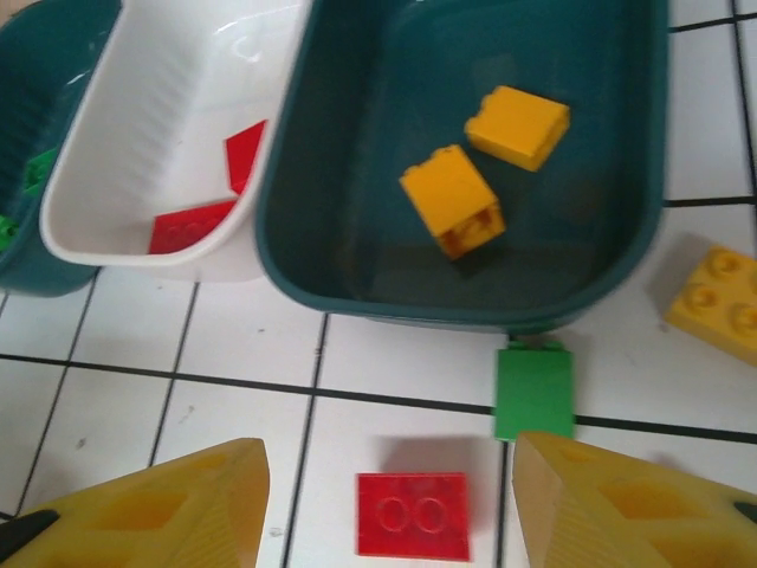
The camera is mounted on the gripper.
Prompt: Suppose the yellow brick located at (715, 303) and the green lego located at (535, 395) swapped positions. From the camera's view, which side of the yellow brick located at (715, 303) would the green lego located at (535, 395) sit on, right or left?
Response: right

Prompt: If a cloth is pulled across the picture starting from the left edge, which gets covered first: the flat red lego located at (413, 515) or the green lego located at (535, 395)?
Response: the flat red lego

Prompt: Which side of the image is free of the yellow brick located at (715, 303), left or right?
Response: left

Prompt: Scanning the photo from top to bottom, which of the green lego located at (535, 395) or the yellow brick located at (715, 303) would you reach first?
Response: the yellow brick

